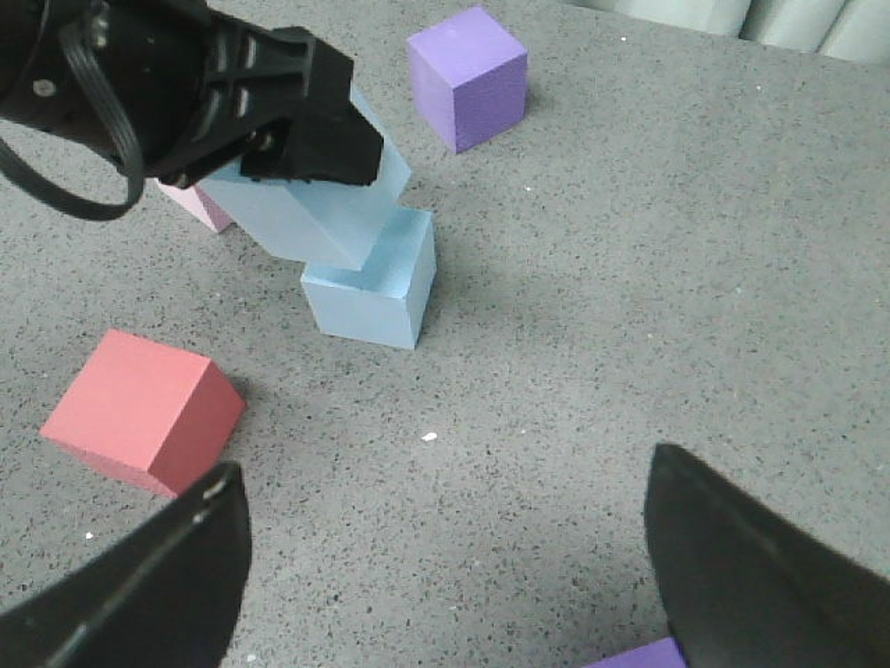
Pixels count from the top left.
Say whether the pink cube at column 149, row 414 is less than 40 cm from the pincer tips.
Yep.

